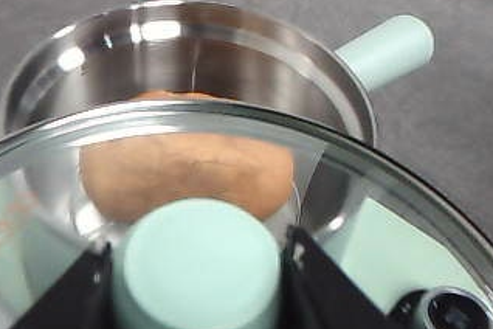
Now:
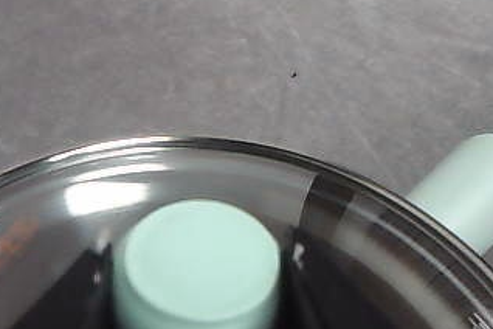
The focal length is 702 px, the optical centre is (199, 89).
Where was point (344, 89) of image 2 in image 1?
[345, 8]
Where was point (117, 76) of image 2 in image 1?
out of view
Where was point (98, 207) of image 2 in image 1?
[155, 28]
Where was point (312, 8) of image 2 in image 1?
out of view
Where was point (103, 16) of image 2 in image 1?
out of view
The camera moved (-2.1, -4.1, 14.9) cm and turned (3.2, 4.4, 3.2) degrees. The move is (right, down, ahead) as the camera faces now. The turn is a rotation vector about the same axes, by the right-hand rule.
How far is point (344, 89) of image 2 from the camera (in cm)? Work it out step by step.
In image 1: (345, 8)
Lens distortion: small
With the camera's turn undone = (345, 8) rotated by (-3.2, -4.4, -3.2) degrees = (285, 42)
Parallax in x = 285 - 344 = -59 px
Pixels from centre = 285 - 199 = 86 px
Depth = (focal length × move right - pixels from centre × move ahead) / parallax = (702 × (-2.1) - 86 × 14.9) / (-59) = (-1474.2 - 1281.4) / (-59) = -2755.6 / (-59) = 46.7 cm
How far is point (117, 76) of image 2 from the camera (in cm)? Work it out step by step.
In image 1: out of view, so can't triangulate
Estimated depth ≈ 45.6 cm
